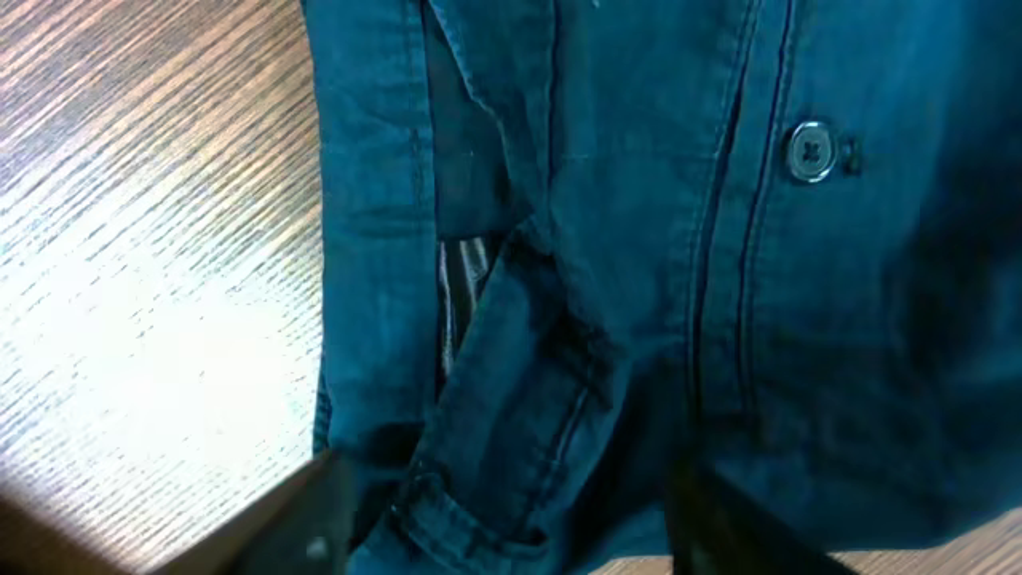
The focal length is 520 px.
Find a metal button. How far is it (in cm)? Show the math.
Location: (810, 146)
Opposite edges: (812, 122), (812, 182)
Apparent size = 182 - 122 = 60 px
Physical size ≈ 1.5 cm
Distance = focal length · physical size / apparent size = 520 · 1.5 / 60 = 13.0 cm
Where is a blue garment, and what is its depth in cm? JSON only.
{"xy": [736, 310], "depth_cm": 13.4}
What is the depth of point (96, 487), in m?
0.133
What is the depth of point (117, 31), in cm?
11.5
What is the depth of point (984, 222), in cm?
12.3
